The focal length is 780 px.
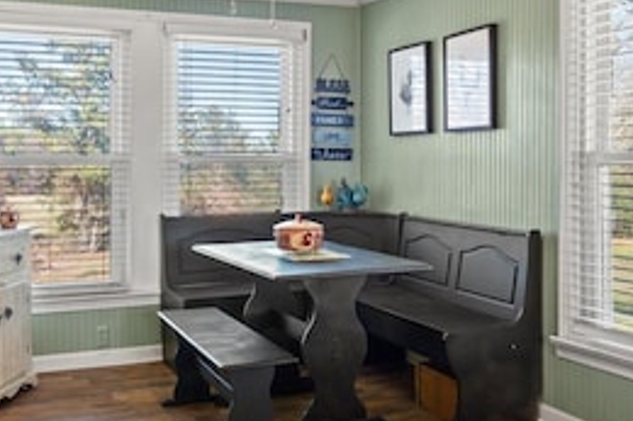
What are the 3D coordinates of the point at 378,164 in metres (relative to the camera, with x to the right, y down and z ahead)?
(0.43, -0.33, 5.45)

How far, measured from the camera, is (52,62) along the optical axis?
4762mm

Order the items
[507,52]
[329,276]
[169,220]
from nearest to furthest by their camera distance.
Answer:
1. [329,276]
2. [507,52]
3. [169,220]

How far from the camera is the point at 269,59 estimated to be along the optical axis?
5.35m

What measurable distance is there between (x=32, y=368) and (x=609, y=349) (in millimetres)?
3070

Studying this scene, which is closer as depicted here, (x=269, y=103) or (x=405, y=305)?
(x=405, y=305)

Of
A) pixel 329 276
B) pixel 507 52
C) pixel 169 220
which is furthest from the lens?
pixel 169 220

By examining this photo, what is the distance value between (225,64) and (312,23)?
0.72 m

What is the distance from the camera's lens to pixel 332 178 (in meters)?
5.59

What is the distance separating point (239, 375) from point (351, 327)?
632 millimetres

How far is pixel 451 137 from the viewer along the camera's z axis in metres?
4.64

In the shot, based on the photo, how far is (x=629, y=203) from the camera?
11.5ft

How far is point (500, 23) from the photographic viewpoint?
4210mm

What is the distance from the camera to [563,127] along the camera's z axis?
374 cm

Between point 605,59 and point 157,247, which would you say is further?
point 157,247

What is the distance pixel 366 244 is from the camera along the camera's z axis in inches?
205

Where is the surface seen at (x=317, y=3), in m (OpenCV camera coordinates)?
(0.00, -1.47, 5.46)

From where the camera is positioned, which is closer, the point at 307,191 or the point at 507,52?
the point at 507,52

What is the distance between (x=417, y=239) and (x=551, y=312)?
43.9 inches

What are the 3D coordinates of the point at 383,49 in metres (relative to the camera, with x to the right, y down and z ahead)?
(0.45, -1.11, 5.33)

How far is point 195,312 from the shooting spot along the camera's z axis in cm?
424

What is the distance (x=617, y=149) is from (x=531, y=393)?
1.28 m

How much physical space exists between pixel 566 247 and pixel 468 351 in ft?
2.23
